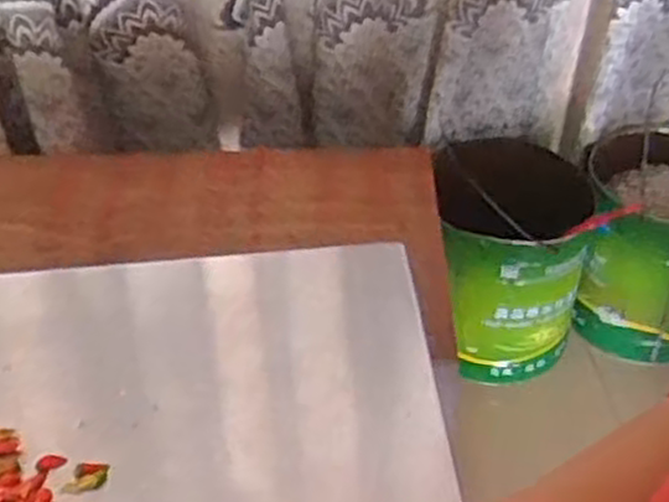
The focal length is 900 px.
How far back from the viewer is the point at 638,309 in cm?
137.3

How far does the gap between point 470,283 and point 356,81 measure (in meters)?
0.335

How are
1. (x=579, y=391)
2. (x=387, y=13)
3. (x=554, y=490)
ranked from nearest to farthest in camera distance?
(x=554, y=490)
(x=387, y=13)
(x=579, y=391)

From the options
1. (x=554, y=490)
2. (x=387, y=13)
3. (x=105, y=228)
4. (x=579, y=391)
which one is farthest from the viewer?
(x=579, y=391)

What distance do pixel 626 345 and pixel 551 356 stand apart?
0.402 feet

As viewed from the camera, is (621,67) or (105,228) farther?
(621,67)

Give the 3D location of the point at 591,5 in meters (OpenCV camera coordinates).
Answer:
(0.386, -0.368, 1.338)

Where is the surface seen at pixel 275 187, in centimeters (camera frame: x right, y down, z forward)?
(-7.7, -8.2, 117.4)

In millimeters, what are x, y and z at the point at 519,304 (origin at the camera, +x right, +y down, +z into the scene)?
(273, 79, 1317)

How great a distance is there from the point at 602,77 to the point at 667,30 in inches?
4.30

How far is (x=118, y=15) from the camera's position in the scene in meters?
1.186

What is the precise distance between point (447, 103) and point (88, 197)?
0.531 metres

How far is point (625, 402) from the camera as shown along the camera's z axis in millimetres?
1431

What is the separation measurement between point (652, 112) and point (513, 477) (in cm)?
63.4

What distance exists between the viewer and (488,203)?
1.233 metres

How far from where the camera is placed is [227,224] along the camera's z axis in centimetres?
112.6

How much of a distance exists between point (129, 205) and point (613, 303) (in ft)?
2.455

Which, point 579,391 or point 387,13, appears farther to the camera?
point 579,391

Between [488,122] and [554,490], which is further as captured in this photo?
[488,122]

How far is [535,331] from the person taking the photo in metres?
1.342

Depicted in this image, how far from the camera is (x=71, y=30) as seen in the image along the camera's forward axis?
4.058 feet

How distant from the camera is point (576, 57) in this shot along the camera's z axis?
4.545 ft

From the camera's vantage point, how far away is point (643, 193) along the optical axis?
1357 millimetres
